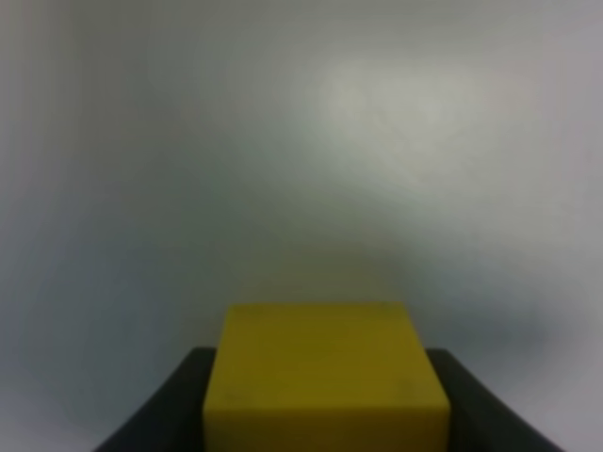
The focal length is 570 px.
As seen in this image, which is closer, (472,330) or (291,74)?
(291,74)

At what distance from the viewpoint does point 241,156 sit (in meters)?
0.119

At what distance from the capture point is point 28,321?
5.21 inches

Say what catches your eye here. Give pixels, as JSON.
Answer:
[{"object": "yellow cube", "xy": [322, 372]}]

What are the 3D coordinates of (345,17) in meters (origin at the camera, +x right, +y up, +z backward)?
(0.009, 0.039, -0.110)

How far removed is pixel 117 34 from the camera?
0.110 meters

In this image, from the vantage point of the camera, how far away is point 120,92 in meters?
0.114

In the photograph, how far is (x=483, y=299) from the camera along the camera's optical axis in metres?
0.132

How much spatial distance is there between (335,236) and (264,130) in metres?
0.028

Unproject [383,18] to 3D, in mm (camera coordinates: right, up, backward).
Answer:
(16, 39, -110)

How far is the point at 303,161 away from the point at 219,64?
0.026 m

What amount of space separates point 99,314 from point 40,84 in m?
0.052

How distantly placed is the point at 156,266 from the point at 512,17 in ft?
0.292

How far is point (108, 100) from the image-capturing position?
0.114m

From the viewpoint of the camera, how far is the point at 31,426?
143mm

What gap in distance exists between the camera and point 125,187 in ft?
0.396
